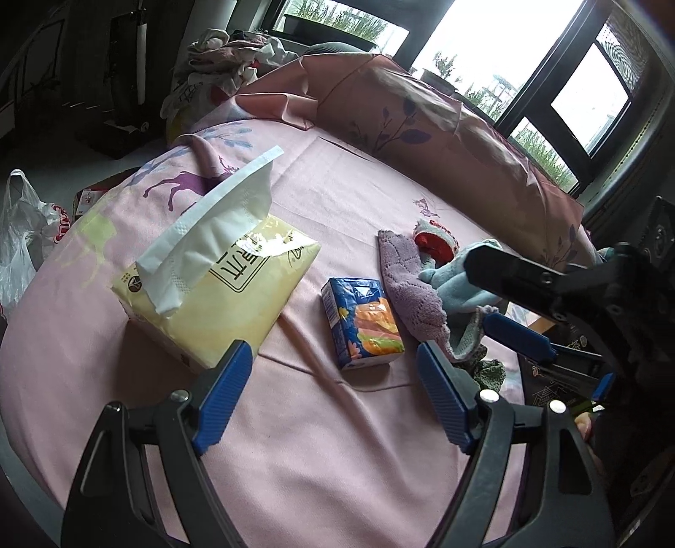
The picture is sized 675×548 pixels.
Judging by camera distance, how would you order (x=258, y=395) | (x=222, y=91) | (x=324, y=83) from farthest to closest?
1. (x=324, y=83)
2. (x=222, y=91)
3. (x=258, y=395)

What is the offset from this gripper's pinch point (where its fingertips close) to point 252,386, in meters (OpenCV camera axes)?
(-0.056, 0.038, 0.022)

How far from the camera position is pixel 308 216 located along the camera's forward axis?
0.904 feet

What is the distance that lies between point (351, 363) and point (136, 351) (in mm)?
151

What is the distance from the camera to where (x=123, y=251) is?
15.2 centimetres

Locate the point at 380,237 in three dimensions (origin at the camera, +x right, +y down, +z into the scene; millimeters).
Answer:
(50, -45, 303)

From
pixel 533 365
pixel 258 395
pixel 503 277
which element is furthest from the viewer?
pixel 533 365

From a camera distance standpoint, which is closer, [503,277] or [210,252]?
[503,277]

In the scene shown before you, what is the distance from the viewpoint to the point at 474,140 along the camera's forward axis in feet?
1.54

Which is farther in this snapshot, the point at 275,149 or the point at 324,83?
the point at 324,83

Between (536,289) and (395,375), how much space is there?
15.5 centimetres

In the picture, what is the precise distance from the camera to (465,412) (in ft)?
0.22

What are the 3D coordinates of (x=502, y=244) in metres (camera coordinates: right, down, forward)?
(0.384, -0.074, 0.517)

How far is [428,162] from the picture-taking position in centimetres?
50.0

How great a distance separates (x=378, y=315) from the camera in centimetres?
20.3

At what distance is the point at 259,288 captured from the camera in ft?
0.45

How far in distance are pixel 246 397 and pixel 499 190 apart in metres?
0.64

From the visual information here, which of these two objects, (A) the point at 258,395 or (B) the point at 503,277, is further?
(A) the point at 258,395

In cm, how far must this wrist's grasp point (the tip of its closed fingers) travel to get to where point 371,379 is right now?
8.5

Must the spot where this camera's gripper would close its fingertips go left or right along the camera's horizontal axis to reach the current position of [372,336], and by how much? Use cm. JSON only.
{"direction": "right", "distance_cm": 2.5}

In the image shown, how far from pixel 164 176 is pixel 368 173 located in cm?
30.9

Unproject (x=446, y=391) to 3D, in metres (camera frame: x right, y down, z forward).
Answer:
(0.039, 0.042, 0.082)

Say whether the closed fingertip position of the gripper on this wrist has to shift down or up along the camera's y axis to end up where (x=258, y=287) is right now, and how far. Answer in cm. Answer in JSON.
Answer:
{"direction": "up", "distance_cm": 2.8}

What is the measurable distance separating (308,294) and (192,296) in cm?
11.5

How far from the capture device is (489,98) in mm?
892

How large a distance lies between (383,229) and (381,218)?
2.3cm

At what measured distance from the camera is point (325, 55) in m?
0.39
